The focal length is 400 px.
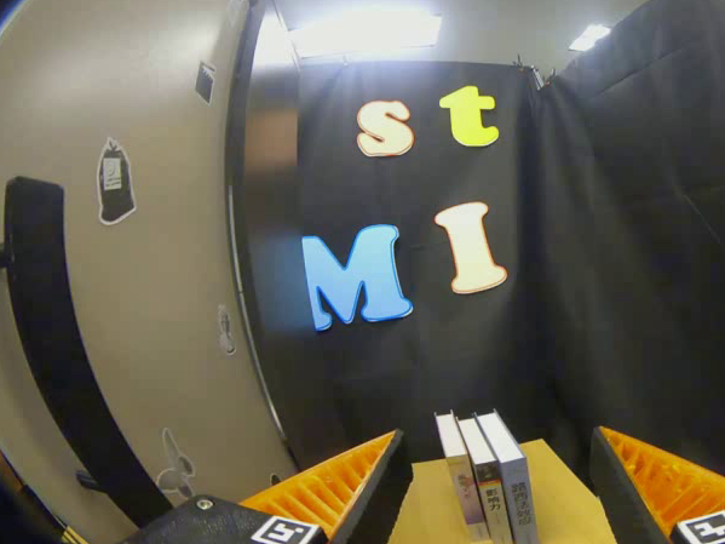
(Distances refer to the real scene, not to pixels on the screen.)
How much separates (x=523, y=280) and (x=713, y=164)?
75.2cm

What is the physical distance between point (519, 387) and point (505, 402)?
77 mm

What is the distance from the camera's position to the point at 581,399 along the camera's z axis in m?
0.982

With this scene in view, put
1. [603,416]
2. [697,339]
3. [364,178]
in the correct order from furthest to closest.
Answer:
[364,178] > [603,416] > [697,339]

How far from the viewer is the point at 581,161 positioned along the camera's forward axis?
107.4 centimetres

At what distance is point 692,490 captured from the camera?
0.063 metres

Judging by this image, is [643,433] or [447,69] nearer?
[643,433]

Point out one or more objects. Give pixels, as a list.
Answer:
- open cabinet door (110,302)

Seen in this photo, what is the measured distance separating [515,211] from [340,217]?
0.598 metres

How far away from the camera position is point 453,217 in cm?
124.1

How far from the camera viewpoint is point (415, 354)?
1132 millimetres

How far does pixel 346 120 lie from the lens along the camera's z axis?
1355 mm

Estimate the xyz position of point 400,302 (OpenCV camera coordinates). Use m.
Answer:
(0.109, 0.101, 1.144)

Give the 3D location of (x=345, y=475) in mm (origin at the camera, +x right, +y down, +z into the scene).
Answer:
(-12, 78, 118)

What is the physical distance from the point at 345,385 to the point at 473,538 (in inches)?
25.89

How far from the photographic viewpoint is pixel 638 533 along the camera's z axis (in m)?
0.061

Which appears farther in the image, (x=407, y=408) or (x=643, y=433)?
(x=407, y=408)

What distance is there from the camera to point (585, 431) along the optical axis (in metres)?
0.956
